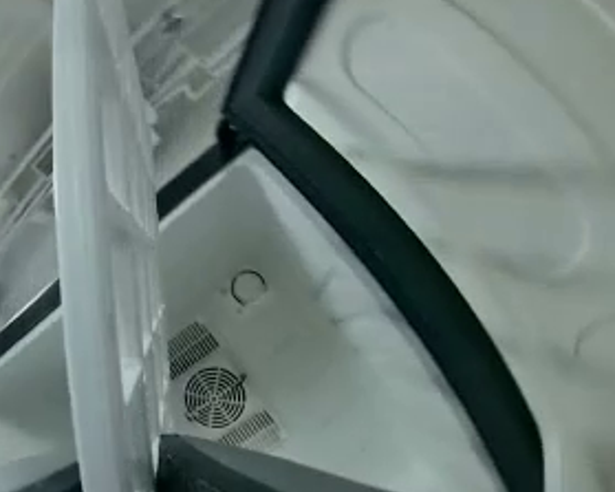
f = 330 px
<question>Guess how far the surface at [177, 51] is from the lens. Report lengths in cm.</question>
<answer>230.9 cm, roughly.</answer>
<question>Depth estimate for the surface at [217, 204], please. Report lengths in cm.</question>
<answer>The depth is 27.5 cm.</answer>
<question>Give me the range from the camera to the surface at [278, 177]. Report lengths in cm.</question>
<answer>It's 25.6 cm away.</answer>
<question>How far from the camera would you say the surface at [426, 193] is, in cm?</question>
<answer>17.8 cm from the camera.</answer>
